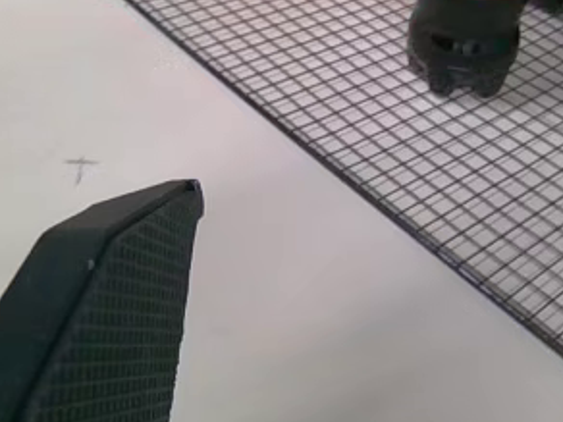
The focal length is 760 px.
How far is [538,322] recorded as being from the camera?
0.29 metres

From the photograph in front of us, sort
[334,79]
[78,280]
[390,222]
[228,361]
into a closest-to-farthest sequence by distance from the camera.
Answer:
[78,280], [228,361], [390,222], [334,79]

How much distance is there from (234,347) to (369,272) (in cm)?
6.4

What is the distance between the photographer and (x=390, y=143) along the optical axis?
0.37m

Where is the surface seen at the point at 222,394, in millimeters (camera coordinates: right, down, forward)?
(-19, 62, 267)

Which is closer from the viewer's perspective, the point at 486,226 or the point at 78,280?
the point at 78,280

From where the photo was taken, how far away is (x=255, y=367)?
27.5 centimetres

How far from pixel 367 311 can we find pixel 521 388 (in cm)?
6.4

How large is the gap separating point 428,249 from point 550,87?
15.5 centimetres

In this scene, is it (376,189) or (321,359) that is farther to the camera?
(376,189)

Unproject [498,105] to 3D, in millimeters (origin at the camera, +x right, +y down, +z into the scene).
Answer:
(118, -58, 400)

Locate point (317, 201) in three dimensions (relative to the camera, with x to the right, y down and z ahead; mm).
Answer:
(16, -4, 338)

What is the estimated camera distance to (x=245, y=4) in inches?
18.14

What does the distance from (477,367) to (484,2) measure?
0.586 ft

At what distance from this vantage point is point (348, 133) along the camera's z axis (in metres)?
0.38

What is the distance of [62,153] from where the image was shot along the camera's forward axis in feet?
1.17

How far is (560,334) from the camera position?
284 millimetres

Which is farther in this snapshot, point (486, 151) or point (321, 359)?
point (486, 151)

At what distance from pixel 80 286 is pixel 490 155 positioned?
0.32 m

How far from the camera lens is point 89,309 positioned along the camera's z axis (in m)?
0.07

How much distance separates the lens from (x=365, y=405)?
0.26 metres

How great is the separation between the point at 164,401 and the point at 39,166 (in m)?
0.28

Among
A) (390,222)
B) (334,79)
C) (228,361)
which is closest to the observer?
(228,361)
